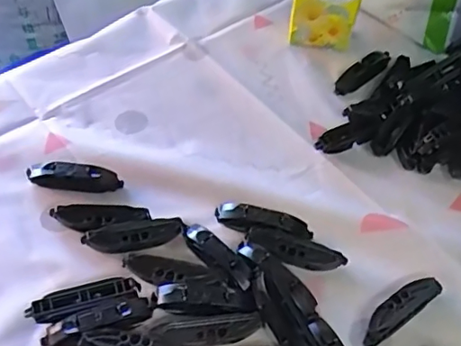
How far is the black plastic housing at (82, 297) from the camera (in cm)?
41.0
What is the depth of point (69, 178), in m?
0.473
